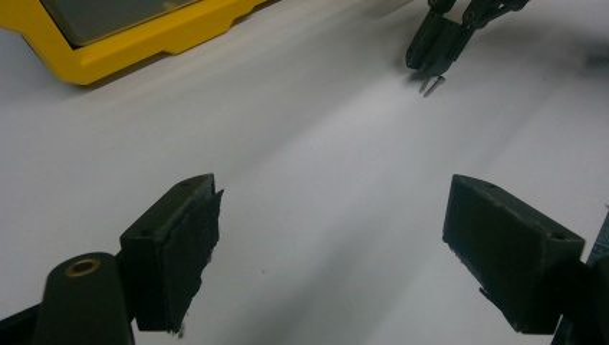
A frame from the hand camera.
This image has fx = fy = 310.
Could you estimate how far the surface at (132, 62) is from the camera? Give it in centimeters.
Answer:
23.0 cm
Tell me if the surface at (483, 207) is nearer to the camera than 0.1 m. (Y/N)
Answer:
Y
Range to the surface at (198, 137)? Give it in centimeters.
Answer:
21.4 cm
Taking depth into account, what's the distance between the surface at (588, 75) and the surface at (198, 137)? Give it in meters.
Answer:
0.334 m
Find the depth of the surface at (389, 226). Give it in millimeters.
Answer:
190 mm
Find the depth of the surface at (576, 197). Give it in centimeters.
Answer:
20.9 cm
